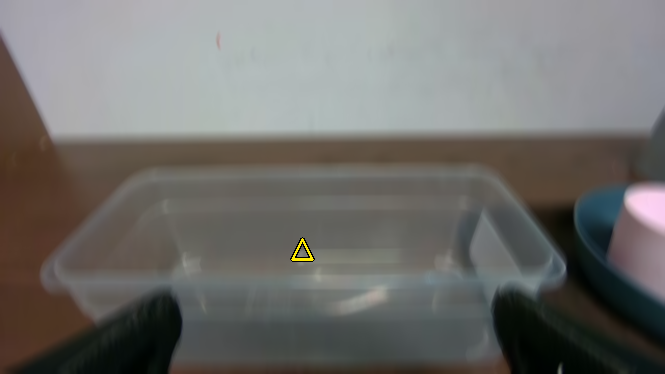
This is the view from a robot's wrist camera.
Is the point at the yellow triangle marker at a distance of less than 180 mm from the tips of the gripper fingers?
No
